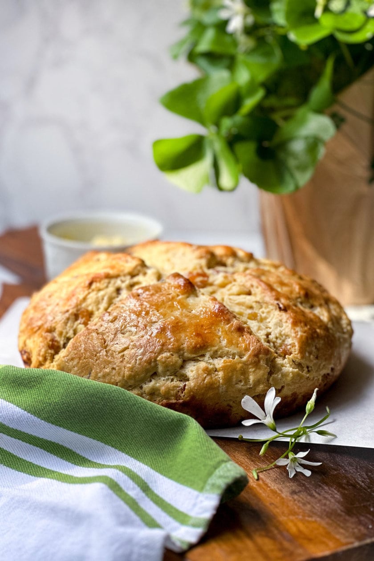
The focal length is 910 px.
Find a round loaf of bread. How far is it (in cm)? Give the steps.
Pixel: (189, 328)
Edges: (23, 313), (348, 344)
Size in pixels = √((348 - 23)² + (344 - 313)²) = 326 px
Physical size ≈ 18.6 cm
Distance from the camera = focal length · physical size / size in pixels = 910 · 18.6 / 326 = 51.9 cm
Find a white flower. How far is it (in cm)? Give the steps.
Pixel: (296, 463)
Edges: (276, 461), (319, 465)
Size in pixels = √((319 - 276)² + (465 - 461)²) = 43 px
Physical size ≈ 2.3 cm
Distance from the camera = focal length · physical size / size in pixels = 910 · 2.3 / 43 = 48.7 cm
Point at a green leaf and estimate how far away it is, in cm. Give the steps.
Pixel: (194, 96)
Edges: (169, 110), (229, 75)
Size in pixels = √((229 - 169)² + (110 - 75)²) = 69 px
Physical size ≈ 5.0 cm
Distance from the camera = focal length · physical size / size in pixels = 910 · 5.0 / 69 = 65.9 cm
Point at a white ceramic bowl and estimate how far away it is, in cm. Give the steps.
Pixel: (92, 235)
Edges: (42, 245), (159, 222)
Size in pixels = √((159 - 42)² + (245 - 222)²) = 119 px
Physical size ≈ 10.1 cm
Distance from the camera = focal length · physical size / size in pixels = 910 · 10.1 / 119 = 77.2 cm
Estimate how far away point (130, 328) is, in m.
0.507
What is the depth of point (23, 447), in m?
0.476
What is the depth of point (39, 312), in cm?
54.6
